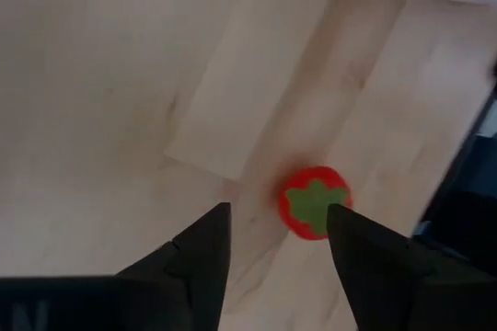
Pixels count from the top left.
Compute the depth of the berry in camera coordinates. Give it in centimetres. 14.7 cm
In which direction and by how much should the end effector translate sideways to align with the berry? Give it in centimetres. right by 2.0 cm
